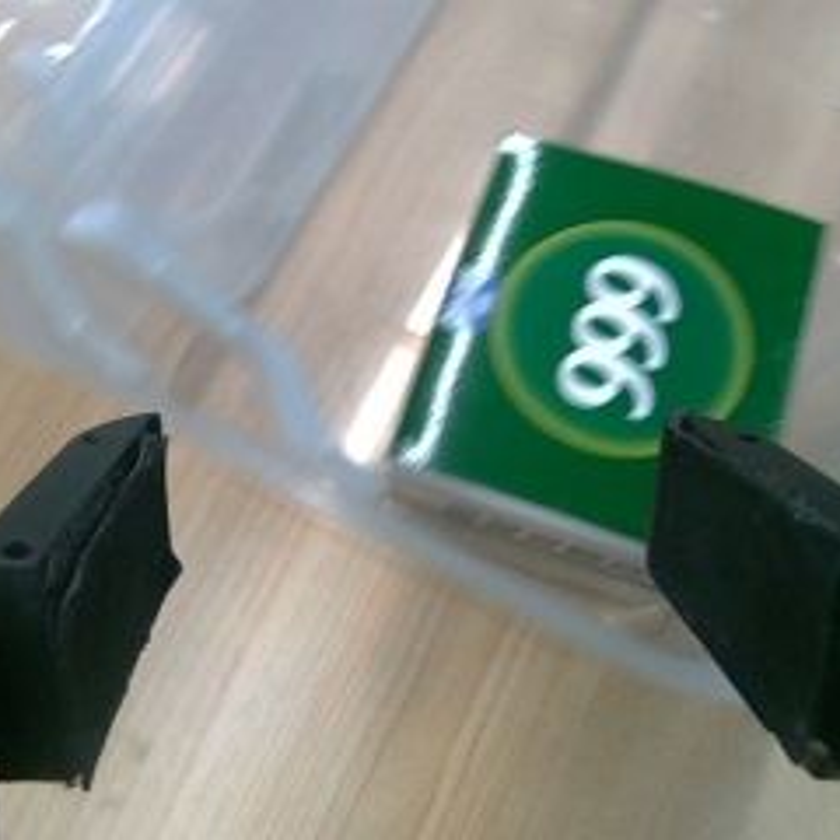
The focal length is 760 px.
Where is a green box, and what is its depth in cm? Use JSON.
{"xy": [624, 309], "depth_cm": 16.0}
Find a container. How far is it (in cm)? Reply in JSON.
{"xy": [57, 162], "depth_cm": 28.9}
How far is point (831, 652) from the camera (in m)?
0.071
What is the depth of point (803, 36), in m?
0.271
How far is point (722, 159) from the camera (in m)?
0.260
